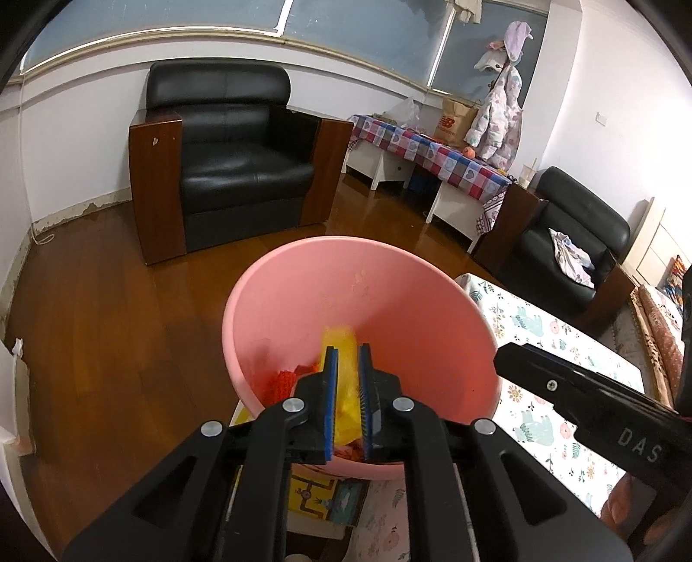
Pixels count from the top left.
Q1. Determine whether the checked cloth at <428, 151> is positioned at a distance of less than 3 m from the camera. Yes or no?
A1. Yes

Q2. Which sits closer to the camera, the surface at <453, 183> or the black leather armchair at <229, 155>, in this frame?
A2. The black leather armchair at <229, 155>

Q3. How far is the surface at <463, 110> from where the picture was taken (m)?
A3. Around 1.45 m

